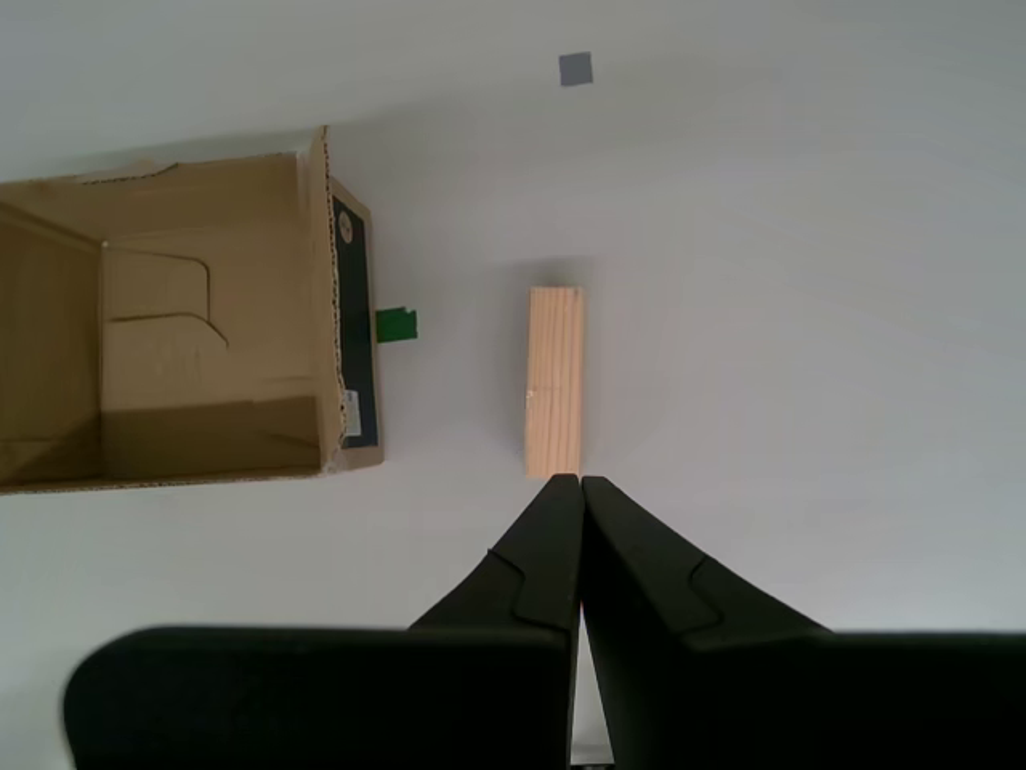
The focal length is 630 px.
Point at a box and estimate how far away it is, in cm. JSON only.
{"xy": [177, 320], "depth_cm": 50.3}
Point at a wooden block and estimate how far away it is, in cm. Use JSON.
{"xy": [557, 308], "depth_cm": 41.0}
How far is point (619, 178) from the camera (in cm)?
46.5
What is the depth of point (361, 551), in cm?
47.5
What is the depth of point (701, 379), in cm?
45.1
